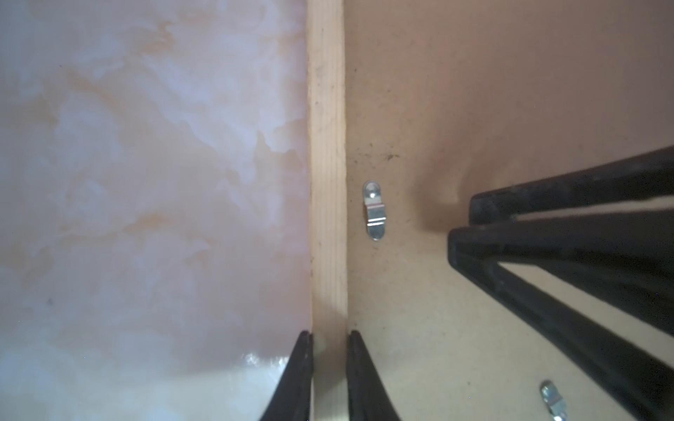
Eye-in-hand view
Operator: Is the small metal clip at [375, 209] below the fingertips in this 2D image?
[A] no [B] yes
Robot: A
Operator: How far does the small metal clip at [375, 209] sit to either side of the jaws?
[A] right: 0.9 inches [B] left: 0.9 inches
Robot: A
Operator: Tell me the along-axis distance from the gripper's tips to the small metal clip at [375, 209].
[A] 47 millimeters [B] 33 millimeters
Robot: B
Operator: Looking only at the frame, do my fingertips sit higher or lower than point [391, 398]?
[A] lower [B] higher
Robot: B
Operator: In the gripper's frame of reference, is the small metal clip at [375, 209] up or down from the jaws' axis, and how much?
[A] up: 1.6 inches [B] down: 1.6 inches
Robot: A
